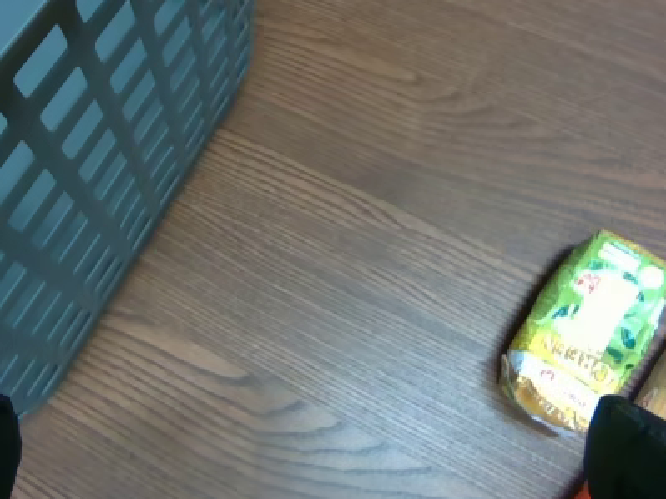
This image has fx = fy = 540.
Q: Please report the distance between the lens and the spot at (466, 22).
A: 0.490m
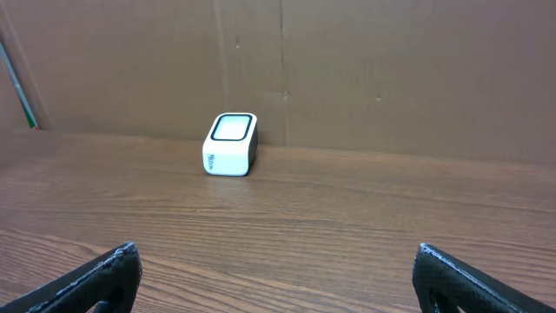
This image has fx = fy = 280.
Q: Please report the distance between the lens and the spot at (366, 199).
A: 0.449m
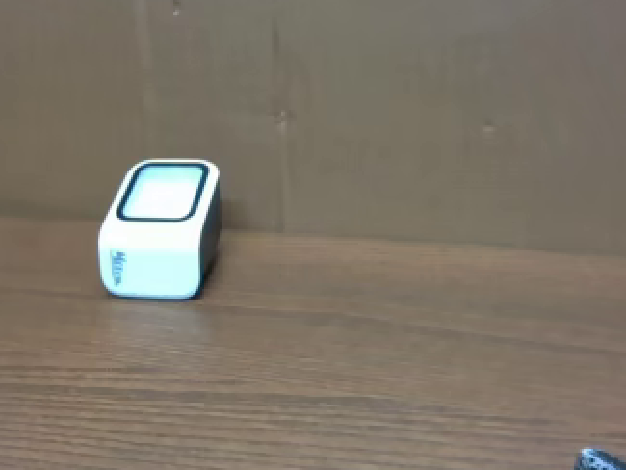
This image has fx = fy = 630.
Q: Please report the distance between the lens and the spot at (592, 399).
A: 0.407m
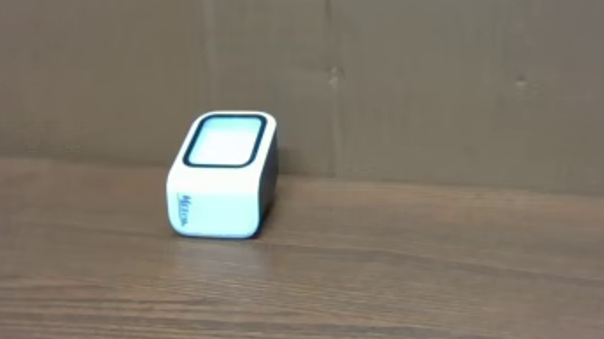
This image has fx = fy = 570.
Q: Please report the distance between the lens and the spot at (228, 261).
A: 0.499m
